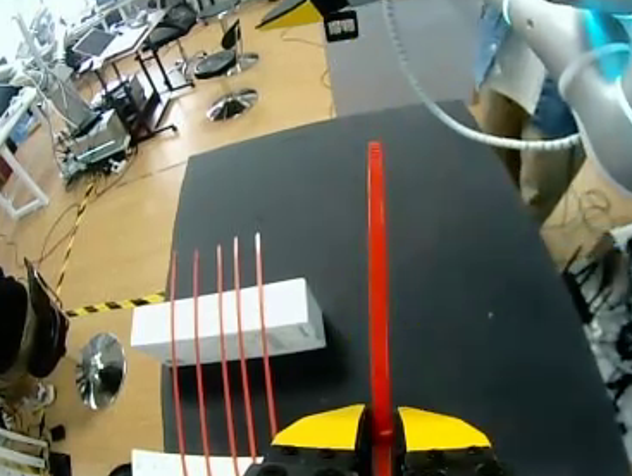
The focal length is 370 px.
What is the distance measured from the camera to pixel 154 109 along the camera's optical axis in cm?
267.9

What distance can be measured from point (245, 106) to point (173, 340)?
2205 mm

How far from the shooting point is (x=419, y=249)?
58.8 cm

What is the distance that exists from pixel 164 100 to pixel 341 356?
291.4 cm

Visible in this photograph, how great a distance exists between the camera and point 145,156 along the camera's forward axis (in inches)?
93.40

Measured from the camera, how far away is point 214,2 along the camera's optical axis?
406.7cm

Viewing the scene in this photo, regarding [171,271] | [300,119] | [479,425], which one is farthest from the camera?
[300,119]

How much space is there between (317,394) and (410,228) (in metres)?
0.32

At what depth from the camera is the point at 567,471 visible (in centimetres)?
33.1

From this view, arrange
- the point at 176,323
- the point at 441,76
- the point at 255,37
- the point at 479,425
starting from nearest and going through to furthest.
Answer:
the point at 479,425
the point at 176,323
the point at 441,76
the point at 255,37

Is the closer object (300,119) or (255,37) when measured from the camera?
(300,119)

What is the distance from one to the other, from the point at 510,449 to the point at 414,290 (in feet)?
0.93

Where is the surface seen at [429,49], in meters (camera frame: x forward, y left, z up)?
(1.594, -0.527, 0.958)

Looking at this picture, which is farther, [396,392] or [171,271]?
[171,271]

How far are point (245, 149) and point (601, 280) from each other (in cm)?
122.9

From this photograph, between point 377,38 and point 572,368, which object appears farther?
point 377,38

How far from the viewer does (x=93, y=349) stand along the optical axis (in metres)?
1.52

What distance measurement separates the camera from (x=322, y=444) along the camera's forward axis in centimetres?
7.8

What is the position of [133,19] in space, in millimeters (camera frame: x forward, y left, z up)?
(2097, 1430, 1577)

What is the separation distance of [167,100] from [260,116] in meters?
1.07

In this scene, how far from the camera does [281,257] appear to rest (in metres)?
0.64

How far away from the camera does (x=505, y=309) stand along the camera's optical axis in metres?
0.49

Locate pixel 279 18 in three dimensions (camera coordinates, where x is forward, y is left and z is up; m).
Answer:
(0.244, 0.035, 0.168)
